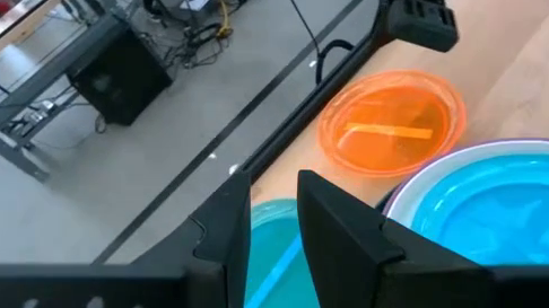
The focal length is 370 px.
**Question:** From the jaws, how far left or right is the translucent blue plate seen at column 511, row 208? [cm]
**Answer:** Estimate: 19.6 cm right.

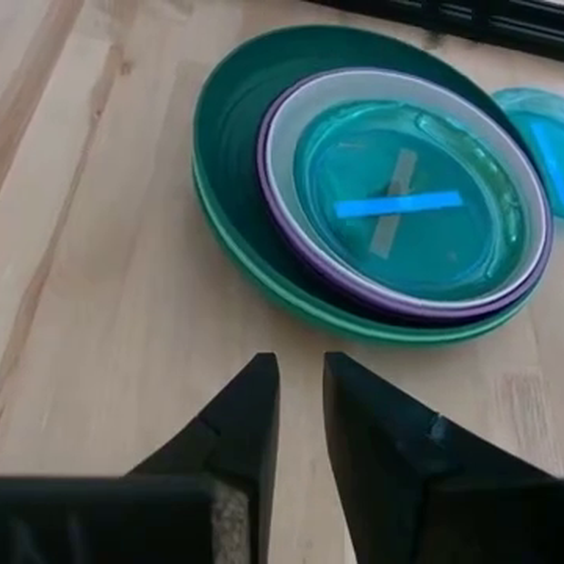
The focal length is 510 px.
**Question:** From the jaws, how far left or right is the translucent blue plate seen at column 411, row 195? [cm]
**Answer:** Estimate: 9.6 cm right.

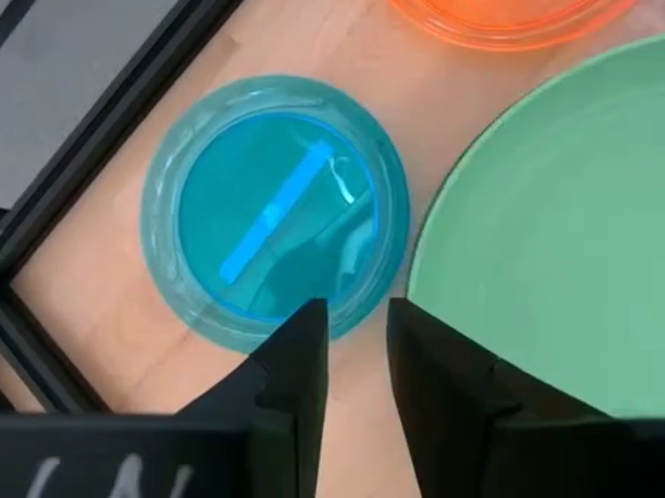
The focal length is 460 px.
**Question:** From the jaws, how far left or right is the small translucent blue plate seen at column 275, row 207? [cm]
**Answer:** Estimate: 3.3 cm left.

